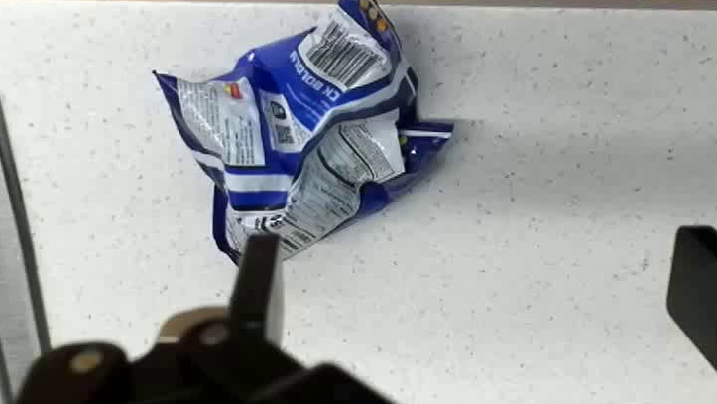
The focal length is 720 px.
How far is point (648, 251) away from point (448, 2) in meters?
0.185

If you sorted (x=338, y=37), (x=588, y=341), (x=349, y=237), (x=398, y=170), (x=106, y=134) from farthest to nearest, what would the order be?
(x=588, y=341), (x=349, y=237), (x=106, y=134), (x=398, y=170), (x=338, y=37)

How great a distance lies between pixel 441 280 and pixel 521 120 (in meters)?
0.105

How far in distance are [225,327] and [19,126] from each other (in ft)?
1.042

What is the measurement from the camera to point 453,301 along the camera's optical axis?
1.423 feet

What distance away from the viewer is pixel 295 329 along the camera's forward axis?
0.441m

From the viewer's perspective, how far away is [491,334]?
1.456 feet

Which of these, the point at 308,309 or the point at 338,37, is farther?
the point at 308,309

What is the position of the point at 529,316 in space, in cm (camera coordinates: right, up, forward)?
(10.2, -6.8, 43.8)

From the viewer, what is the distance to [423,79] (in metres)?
0.376

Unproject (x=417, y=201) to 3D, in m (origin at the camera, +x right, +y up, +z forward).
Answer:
(0.032, 0.001, 0.405)

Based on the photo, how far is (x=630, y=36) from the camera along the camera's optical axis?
0.368 m

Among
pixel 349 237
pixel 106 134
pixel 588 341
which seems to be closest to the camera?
pixel 106 134

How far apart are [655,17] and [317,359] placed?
0.271 metres

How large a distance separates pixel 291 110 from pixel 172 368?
0.805 ft

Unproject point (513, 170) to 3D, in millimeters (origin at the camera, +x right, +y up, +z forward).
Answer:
(84, 17, 398)

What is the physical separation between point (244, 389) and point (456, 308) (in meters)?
0.346

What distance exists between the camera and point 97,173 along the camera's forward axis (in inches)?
15.59

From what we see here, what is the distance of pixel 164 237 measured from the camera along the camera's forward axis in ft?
1.357

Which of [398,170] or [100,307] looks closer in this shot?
[398,170]

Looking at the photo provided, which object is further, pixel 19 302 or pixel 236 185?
pixel 19 302

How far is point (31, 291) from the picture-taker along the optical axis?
42.6cm

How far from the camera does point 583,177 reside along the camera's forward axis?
400 millimetres
